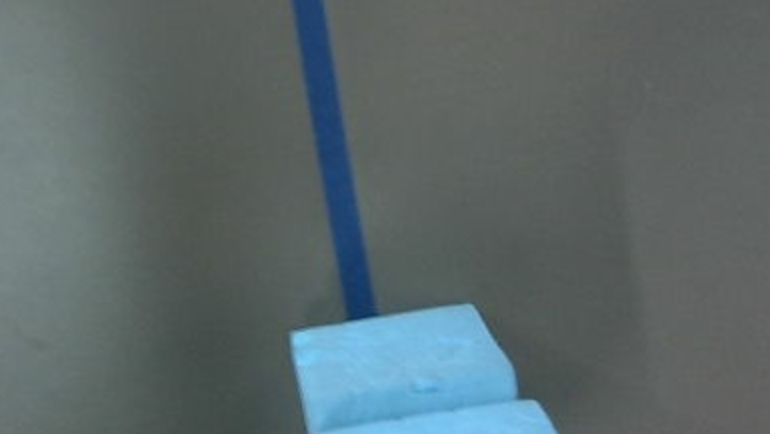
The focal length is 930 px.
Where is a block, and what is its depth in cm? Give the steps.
Pixel: (431, 361)
Endpoints: (299, 383), (498, 348)
Size in the image = √((498 - 299)² + (383 - 348)²) = 202 px
True size ≈ 6.1 cm
Depth = focal length × true size / size in the image = 930 × 6.1 / 202 = 28.1 cm
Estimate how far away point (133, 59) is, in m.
0.297
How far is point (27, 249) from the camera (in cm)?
30.6
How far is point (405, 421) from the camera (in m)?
0.246
